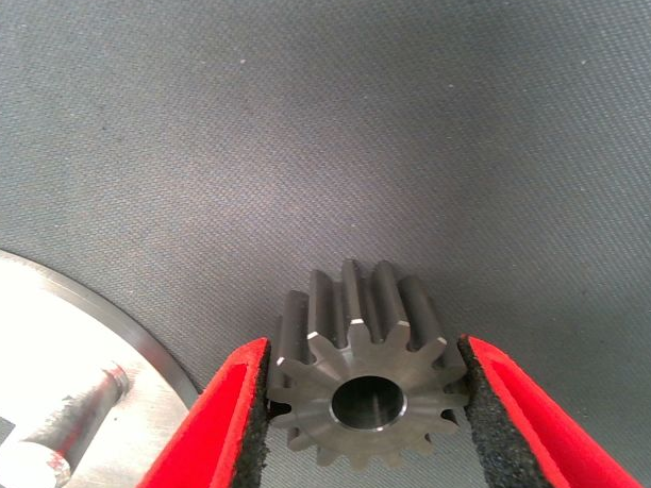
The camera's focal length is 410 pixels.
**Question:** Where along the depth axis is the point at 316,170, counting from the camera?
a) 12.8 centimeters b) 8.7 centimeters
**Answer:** b

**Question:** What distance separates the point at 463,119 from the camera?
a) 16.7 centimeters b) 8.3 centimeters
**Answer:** b

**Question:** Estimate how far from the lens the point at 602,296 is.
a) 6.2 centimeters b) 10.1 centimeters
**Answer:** b

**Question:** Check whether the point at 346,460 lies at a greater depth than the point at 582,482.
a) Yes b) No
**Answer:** a

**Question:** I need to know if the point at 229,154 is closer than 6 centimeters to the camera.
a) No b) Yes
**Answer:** a

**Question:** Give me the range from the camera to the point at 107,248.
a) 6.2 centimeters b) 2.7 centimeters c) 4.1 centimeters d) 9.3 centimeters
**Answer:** d

